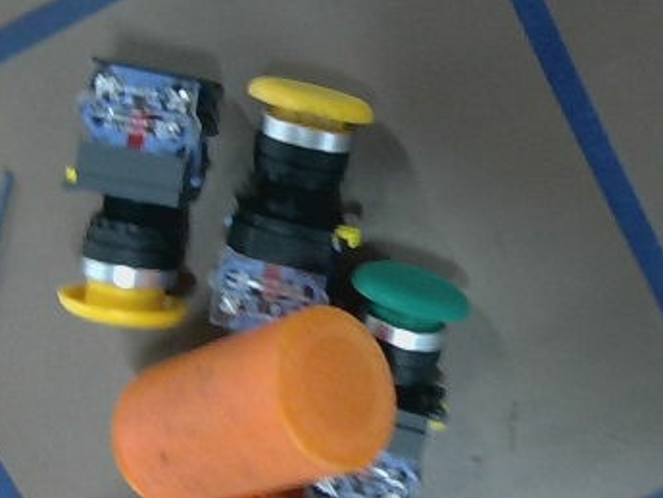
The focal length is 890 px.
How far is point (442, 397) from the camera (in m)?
0.301
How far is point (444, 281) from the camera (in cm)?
29.3
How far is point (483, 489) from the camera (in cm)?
31.8
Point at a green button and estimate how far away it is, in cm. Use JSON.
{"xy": [412, 298], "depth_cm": 27.3}
